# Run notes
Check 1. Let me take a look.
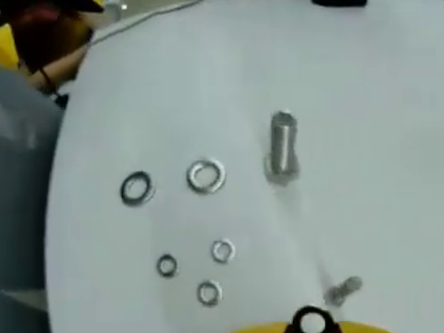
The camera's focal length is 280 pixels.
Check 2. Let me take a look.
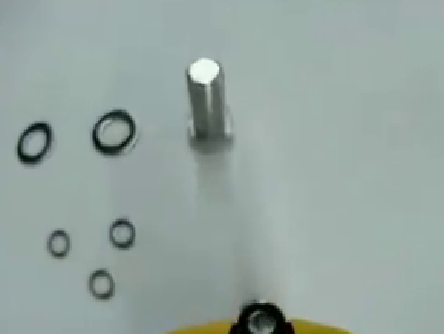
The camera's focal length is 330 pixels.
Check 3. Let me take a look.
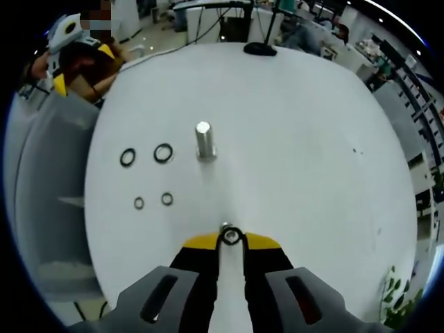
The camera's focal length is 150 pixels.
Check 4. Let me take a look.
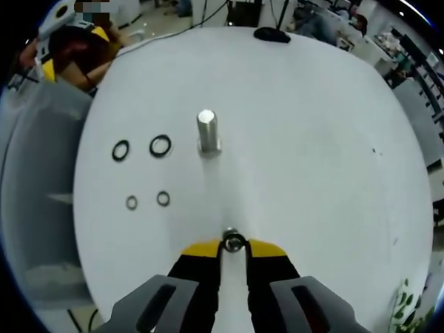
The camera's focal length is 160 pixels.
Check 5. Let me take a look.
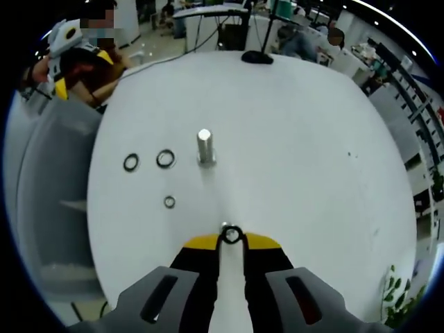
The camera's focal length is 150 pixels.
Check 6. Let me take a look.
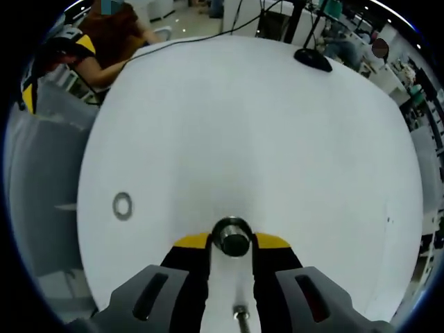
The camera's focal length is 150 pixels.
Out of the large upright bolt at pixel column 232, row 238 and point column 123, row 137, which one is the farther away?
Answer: point column 123, row 137
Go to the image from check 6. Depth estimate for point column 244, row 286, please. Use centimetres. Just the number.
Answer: 12.7
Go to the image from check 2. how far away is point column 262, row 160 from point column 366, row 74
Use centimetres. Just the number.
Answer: 11.8
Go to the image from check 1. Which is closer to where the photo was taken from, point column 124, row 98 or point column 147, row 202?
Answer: point column 147, row 202
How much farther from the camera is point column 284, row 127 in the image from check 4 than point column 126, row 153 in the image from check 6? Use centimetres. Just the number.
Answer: 5.1
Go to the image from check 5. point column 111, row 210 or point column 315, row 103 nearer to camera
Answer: point column 111, row 210
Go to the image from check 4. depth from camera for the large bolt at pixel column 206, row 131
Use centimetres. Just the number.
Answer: 15.4
